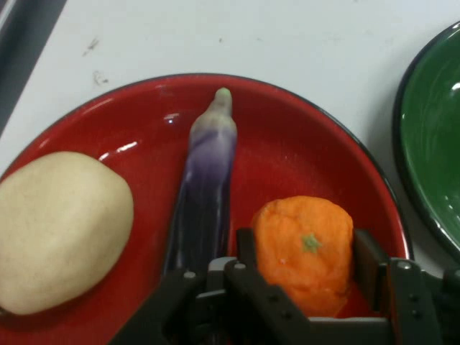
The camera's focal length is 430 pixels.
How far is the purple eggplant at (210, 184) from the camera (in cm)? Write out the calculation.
Real size ≈ 2.7 cm
Edge pixels: (182, 179), (229, 188)
Size in the image = √((229 - 182)² + (188 - 179)²) = 48 px
Distance = focal length · real size / size in the image = 430 · 2.7 / 48 = 24.2 cm
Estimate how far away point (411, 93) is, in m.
0.266
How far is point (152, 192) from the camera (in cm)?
28.5
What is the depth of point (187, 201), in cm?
23.9
